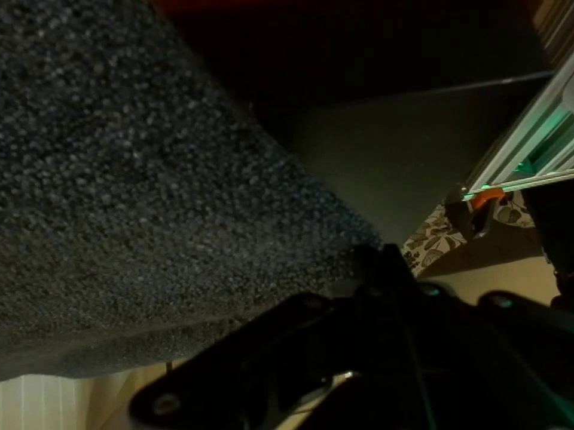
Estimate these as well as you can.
1. Let me know the depth of the surface at (327, 389). No need to be exact. Spell it out.
One hundred nineteen millimetres.
2. Let me know the depth of the surface at (476, 128). No need to be exact. Spell it out.
One hundred seventy-six millimetres.
3. Let me know the depth of the surface at (425, 175). No need to be exact. Spell it out.
Two hundred ten millimetres.
